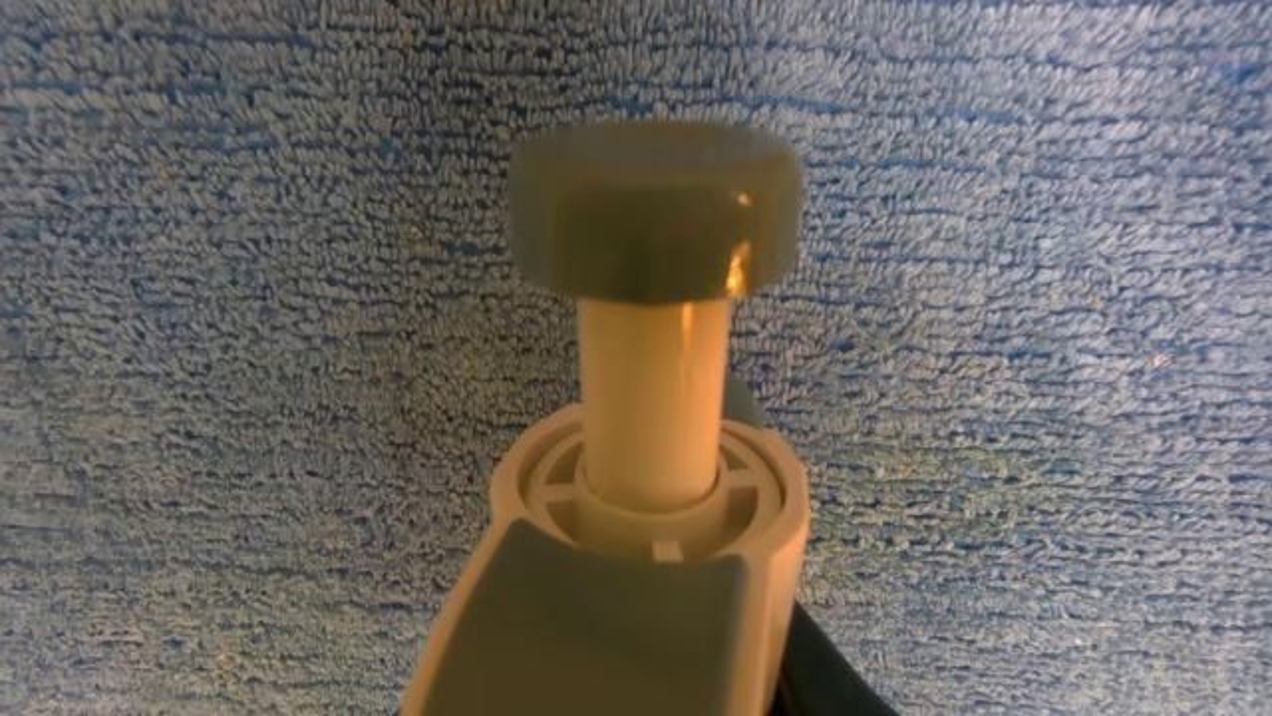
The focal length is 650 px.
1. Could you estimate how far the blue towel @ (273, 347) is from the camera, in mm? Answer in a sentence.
The estimated depth of the blue towel @ (273, 347) from the camera is 119 millimetres.
